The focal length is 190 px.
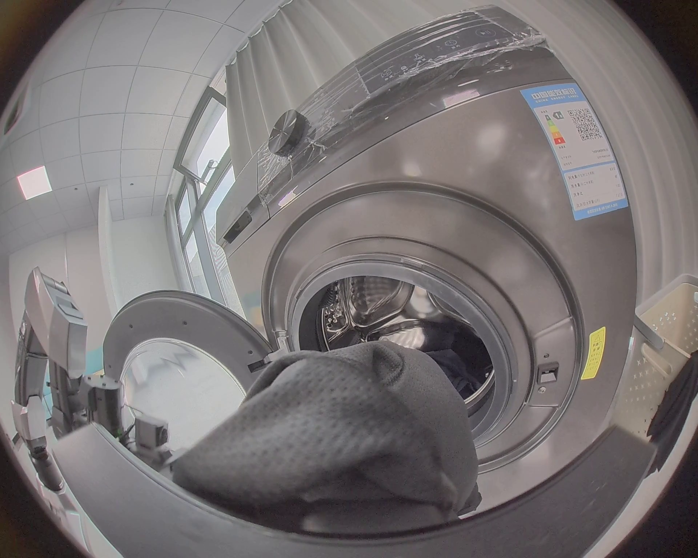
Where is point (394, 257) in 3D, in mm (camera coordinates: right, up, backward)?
(43, 20, -173)

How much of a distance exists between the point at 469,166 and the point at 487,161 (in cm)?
1.5

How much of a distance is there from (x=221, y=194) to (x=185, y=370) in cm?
223.8

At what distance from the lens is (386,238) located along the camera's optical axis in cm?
18.1

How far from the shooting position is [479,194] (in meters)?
0.118

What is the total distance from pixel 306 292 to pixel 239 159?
1260 mm

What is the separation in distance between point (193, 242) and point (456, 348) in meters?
3.364

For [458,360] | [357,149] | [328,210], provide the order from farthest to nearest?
[458,360]
[328,210]
[357,149]

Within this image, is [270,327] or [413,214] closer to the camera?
[413,214]

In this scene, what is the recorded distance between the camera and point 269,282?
29.8 cm

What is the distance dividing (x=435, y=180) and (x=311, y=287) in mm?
183

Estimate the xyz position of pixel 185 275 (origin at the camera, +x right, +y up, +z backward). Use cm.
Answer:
(-286.6, 6.2, -267.6)

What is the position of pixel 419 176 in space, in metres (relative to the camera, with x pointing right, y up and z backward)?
(0.058, 0.084, -0.138)

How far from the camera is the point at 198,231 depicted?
215.1cm

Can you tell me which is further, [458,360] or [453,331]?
[453,331]

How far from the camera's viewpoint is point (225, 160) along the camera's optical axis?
1559 millimetres

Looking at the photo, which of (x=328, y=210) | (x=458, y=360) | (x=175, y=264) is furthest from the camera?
(x=175, y=264)

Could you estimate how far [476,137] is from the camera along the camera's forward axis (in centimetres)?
10.5

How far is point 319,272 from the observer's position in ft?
0.753

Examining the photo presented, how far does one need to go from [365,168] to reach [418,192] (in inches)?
2.10

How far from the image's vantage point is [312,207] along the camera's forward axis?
20.5 centimetres

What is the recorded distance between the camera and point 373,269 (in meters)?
0.187

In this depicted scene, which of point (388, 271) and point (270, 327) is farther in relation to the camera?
point (270, 327)
